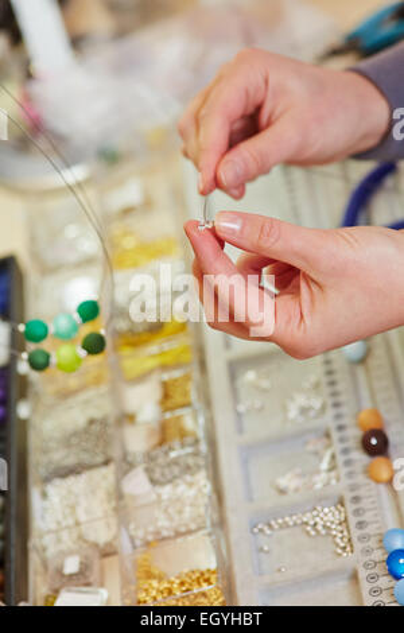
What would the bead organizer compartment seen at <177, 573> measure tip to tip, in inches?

2.2 inches

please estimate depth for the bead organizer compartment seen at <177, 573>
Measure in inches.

24.3 inches

